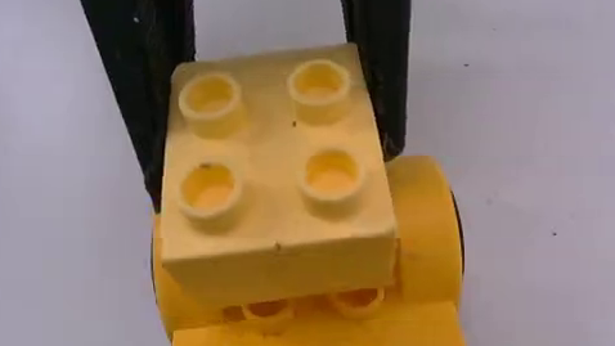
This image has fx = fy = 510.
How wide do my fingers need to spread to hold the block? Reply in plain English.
Just about 32 millimeters.
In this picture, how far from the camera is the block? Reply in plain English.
Around 76 millimeters.
